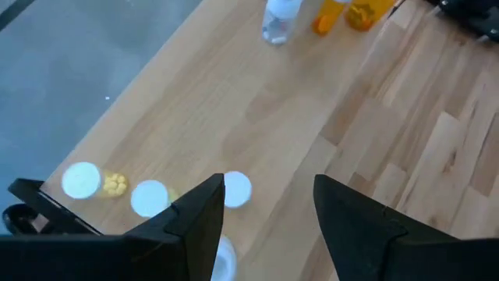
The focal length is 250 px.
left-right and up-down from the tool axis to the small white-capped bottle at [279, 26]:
Right 2.0 cm, up 8.1 cm
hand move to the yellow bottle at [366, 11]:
Right 12.0 cm, up 9.9 cm, forward 22.2 cm
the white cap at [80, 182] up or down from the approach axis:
Down
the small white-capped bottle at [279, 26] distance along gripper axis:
20.1 cm
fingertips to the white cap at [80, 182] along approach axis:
6.5 cm
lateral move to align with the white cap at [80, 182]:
Left 13.5 cm
